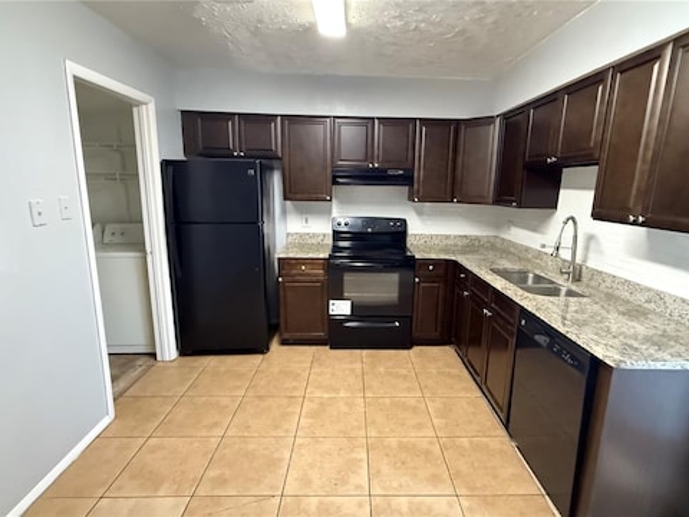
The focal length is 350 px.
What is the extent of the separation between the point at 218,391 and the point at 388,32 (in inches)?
112

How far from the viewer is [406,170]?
339cm

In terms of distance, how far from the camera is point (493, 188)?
306 cm

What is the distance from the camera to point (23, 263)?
1.75m

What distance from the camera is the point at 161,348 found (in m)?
3.19

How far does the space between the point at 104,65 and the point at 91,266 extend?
1270 millimetres

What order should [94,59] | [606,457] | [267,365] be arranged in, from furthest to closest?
[267,365], [94,59], [606,457]

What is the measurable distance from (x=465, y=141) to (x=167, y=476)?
3.35 metres

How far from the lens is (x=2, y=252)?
1.64 m

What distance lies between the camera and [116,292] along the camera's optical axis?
10.4ft

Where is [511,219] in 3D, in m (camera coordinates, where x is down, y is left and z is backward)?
(-0.39, -1.66, -3.38)

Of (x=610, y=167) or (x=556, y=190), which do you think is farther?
(x=556, y=190)

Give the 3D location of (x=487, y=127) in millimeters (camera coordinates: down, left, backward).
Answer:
(-1177, -1288, -3080)

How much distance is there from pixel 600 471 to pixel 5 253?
8.80 feet

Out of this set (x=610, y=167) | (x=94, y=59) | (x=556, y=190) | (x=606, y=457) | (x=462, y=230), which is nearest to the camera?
(x=606, y=457)

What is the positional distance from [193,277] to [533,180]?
291 centimetres

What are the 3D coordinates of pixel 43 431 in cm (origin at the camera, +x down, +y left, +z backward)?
(87, 150, -188)

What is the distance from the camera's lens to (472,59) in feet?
9.27

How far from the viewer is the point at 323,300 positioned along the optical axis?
3.34 metres

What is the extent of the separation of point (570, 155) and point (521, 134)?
0.68 m

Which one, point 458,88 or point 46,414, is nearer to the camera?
point 46,414

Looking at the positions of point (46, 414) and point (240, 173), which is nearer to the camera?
point (46, 414)

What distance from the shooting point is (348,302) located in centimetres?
329
